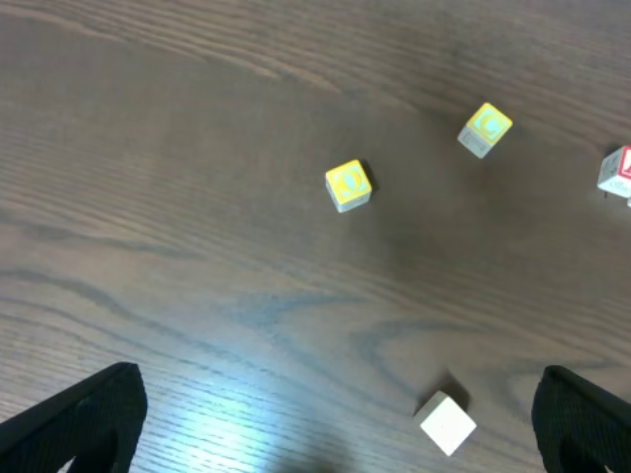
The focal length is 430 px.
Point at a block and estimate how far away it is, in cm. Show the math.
Location: (442, 418)
Opposite edges: (429, 437), (459, 407)
Size in pixels = sqrt((459 - 429)**2 + (437 - 407)**2) = 42 px
Actual size ~ 3.1 cm
Depth = focal length * actual size / size in pixels = 430 * 3.1 / 42 = 31.7 cm
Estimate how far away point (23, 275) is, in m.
0.359
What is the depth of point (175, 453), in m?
0.331
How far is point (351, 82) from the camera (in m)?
0.401
